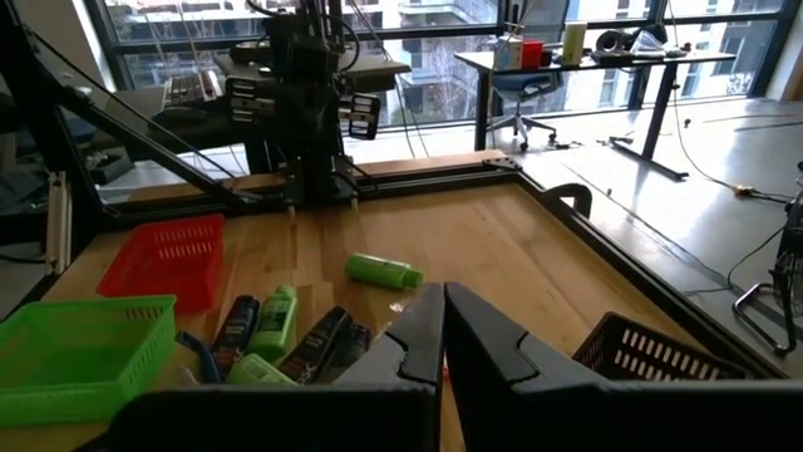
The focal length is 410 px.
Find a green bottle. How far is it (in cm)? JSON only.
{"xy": [271, 339], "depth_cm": 40.3}
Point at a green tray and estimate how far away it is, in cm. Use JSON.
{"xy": [84, 349], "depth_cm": 42.4}
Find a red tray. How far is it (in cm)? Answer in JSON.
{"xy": [168, 259], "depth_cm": 56.3}
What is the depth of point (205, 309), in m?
0.476
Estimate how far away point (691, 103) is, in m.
4.072
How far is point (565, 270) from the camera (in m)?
0.532
